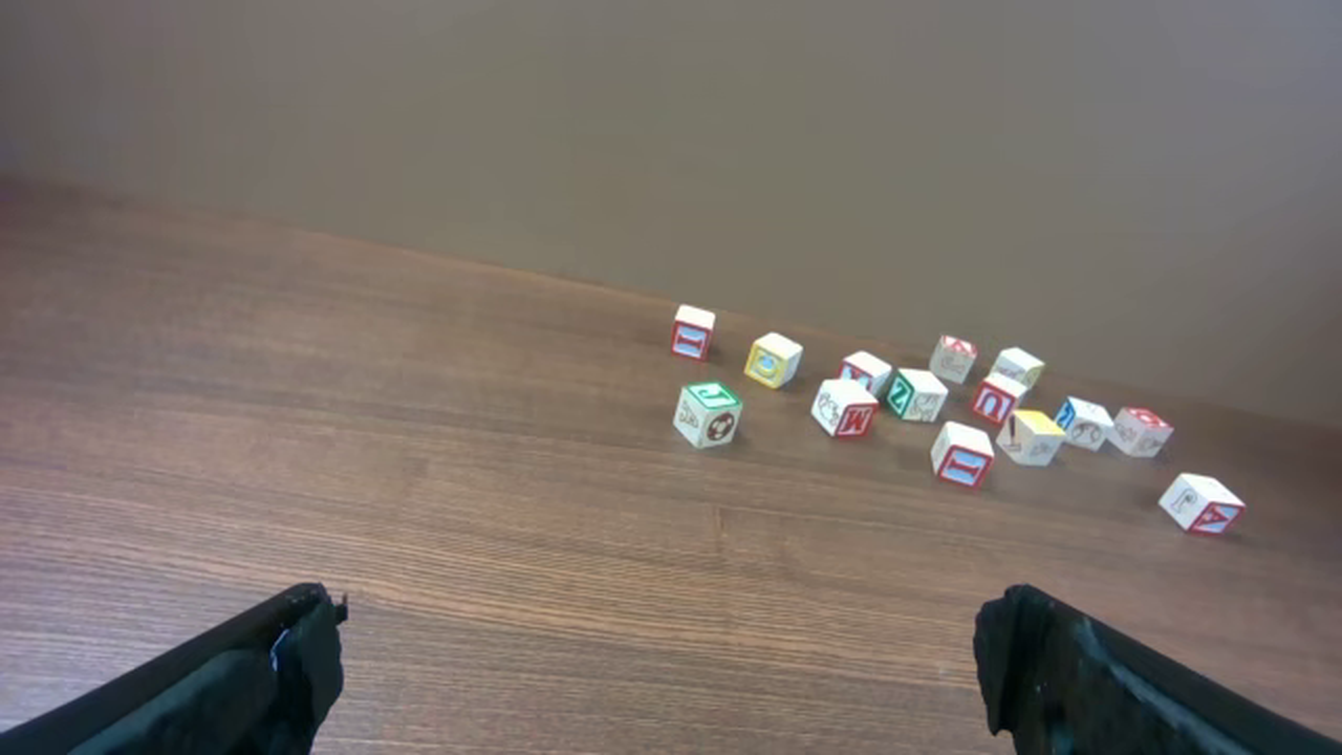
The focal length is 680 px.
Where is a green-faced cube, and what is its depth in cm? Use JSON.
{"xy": [915, 399], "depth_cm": 51.5}
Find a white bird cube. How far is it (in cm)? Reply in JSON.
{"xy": [1200, 502], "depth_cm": 46.7}
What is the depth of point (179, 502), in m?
0.309
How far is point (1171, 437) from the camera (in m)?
0.608
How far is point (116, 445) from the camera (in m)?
0.330
